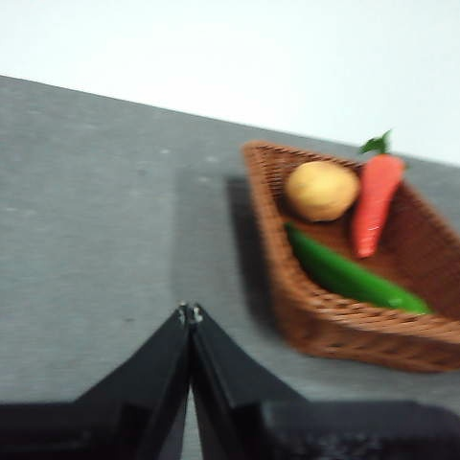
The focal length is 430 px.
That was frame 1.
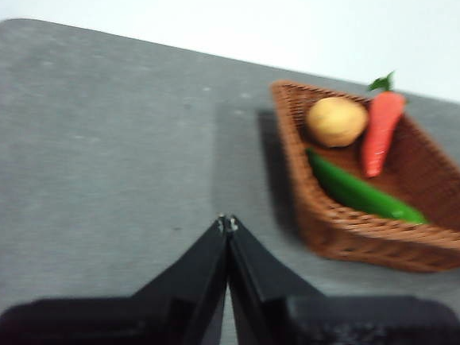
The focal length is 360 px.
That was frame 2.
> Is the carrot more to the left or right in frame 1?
Right
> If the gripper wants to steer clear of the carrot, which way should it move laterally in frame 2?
Left
